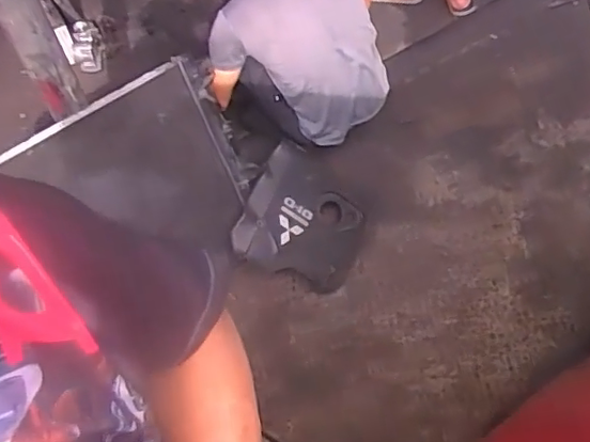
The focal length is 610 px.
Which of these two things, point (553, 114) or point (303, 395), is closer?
point (303, 395)

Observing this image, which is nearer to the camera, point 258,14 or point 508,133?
point 258,14

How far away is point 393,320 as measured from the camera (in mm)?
1763

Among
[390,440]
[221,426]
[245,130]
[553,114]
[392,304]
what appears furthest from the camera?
[553,114]

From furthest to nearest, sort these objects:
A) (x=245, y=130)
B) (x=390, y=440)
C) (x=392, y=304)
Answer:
(x=245, y=130), (x=392, y=304), (x=390, y=440)

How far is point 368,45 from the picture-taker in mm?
1733

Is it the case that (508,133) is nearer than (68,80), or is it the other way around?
(68,80)

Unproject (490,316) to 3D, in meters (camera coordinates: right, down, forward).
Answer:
(0.573, 0.281, 1.782)

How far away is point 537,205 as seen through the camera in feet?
6.627

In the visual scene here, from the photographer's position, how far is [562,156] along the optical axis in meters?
2.106

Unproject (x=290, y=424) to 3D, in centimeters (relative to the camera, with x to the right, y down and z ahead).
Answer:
(-1.3, 55.0, 163.9)

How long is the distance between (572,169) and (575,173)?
19mm

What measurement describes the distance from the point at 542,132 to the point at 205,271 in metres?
2.034

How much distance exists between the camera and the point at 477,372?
5.541ft

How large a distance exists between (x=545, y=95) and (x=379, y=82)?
0.823 meters

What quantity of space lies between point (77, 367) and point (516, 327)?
1.719 m

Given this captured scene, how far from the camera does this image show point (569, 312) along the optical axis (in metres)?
1.803

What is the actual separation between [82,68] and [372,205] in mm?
1171

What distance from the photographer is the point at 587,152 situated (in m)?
2.093

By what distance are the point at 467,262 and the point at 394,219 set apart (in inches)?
10.26

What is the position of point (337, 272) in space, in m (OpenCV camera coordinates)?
(0.125, 0.154, 1.800)

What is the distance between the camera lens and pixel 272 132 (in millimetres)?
1939

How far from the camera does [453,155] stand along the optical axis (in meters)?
2.087
